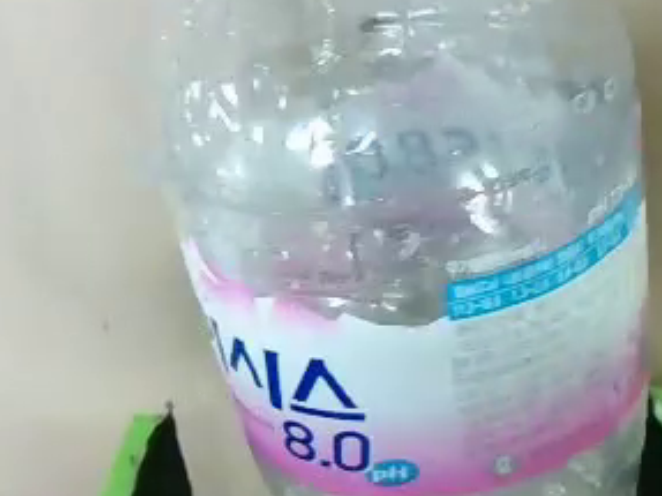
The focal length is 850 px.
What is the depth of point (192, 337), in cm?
16.3
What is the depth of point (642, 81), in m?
0.12
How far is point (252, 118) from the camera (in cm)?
8.1
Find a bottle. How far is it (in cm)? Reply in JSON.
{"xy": [400, 107], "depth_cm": 7.8}
